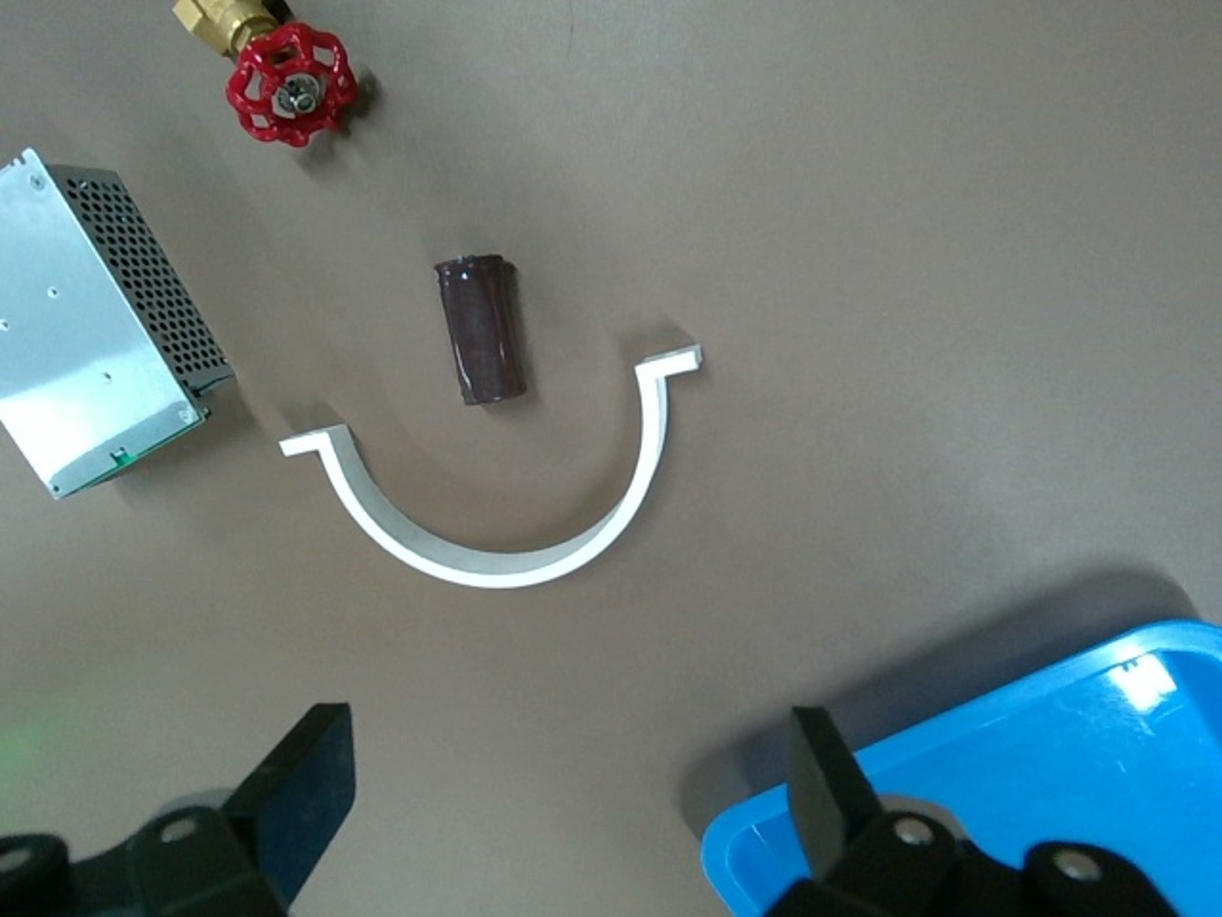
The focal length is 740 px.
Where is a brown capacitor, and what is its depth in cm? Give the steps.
Pixel: (478, 291)
Opposite edges: (472, 257), (498, 400)
Apparent size = √((498 - 472)² + (400 - 257)²) = 145 px
Actual size ≈ 6.1 cm
Depth = focal length · actual size / apparent size = 740 · 6.1 / 145 = 31.1 cm
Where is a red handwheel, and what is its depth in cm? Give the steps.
Pixel: (291, 90)
Opposite edges: (238, 113), (346, 56)
Apparent size = √((346 - 238)² + (113 - 56)²) = 122 px
Actual size ≈ 4.8 cm
Depth = focal length · actual size / apparent size = 740 · 4.8 / 122 = 29.1 cm
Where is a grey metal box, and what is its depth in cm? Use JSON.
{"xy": [111, 358], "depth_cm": 33.0}
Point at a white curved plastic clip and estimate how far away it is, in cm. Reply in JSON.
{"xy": [434, 554], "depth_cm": 35.7}
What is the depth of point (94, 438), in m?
0.34
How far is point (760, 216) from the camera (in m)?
0.31
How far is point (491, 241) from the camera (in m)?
0.33
